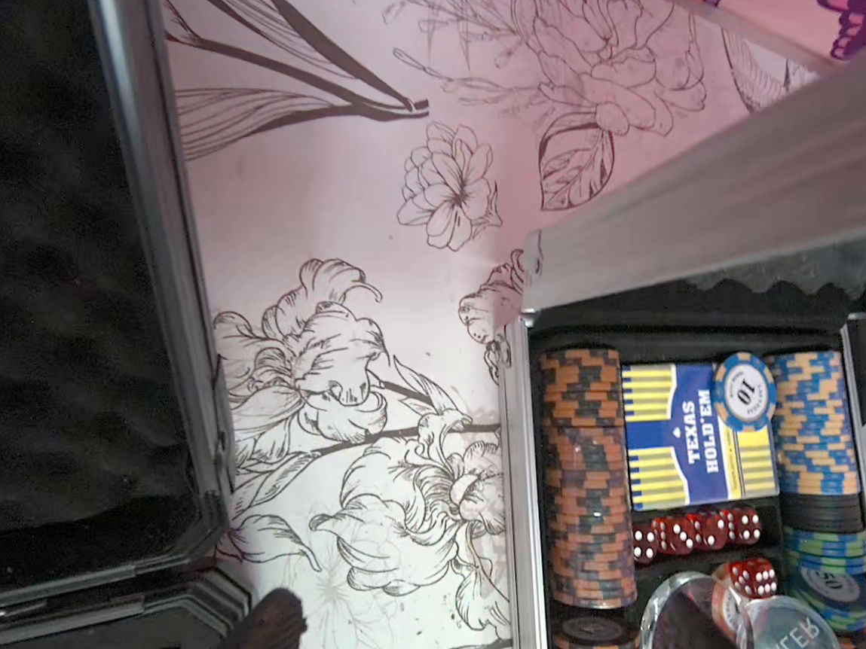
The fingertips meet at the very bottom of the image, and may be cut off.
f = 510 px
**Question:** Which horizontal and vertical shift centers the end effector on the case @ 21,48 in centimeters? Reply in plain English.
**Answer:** Move 9.6 centimeters left and 9.0 centimeters up.

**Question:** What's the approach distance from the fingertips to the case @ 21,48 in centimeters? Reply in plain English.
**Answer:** About 5.6 centimeters.

